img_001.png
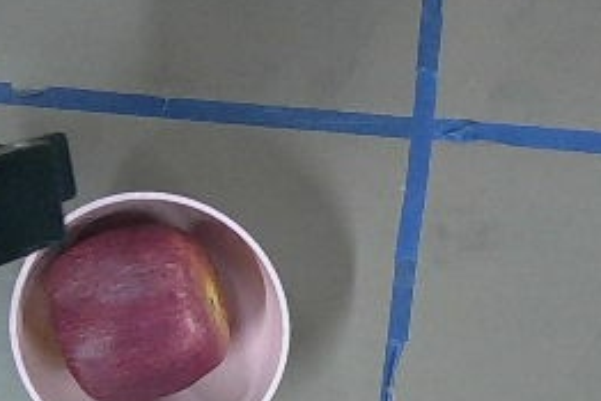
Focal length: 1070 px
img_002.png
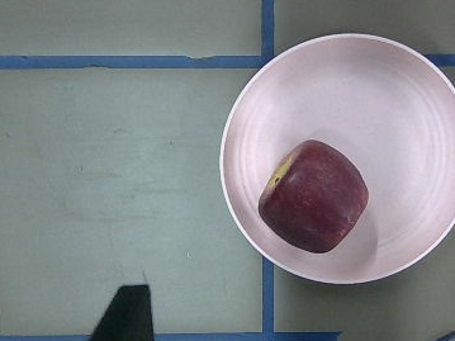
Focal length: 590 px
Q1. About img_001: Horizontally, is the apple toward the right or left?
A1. Left

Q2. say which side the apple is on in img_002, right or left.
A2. Right

